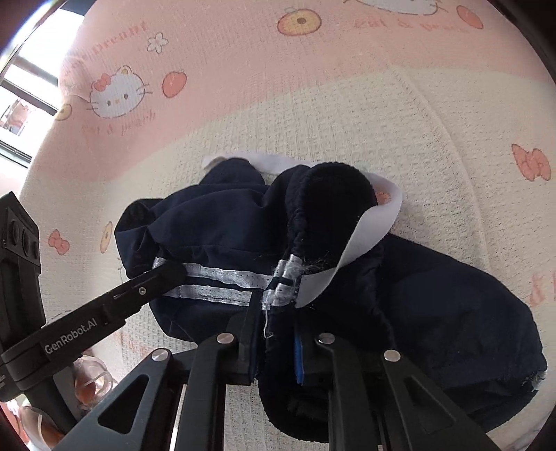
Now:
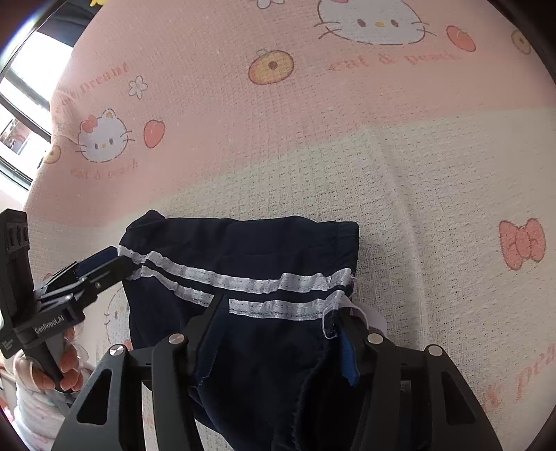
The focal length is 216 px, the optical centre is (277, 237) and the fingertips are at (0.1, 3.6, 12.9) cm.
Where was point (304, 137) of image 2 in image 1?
[340, 72]
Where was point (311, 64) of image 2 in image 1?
[337, 21]
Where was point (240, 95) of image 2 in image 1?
[270, 43]
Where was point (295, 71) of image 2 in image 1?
[323, 27]
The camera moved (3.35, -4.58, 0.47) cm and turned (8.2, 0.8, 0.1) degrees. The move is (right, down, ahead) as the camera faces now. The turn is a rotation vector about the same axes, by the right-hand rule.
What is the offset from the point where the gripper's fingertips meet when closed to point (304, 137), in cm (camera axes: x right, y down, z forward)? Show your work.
Match in image 1: (340, 72)
Lens distortion: too large to triangulate
Estimated depth ≈ 16.0 cm
Right of the camera ≈ 2.1 cm
Down from the camera ≈ -8.1 cm
Offset = (right, down, depth) - fingertips = (2.1, -8.1, 16.0) - (0.1, 3.6, 12.9) = (2.0, -11.7, 3.1) cm
Between the fingers? no
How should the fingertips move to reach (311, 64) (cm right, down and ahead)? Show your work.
Match in image 1: (337, 21)
Lens distortion: too large to triangulate
Estimated depth ≈ 20.2 cm
Right of the camera ≈ 4.2 cm
Down from the camera ≈ -21.9 cm
Offset = (right, down, depth) - fingertips = (4.2, -21.9, 20.2) - (0.1, 3.6, 12.9) = (4.1, -25.5, 7.3) cm
Between the fingers? no
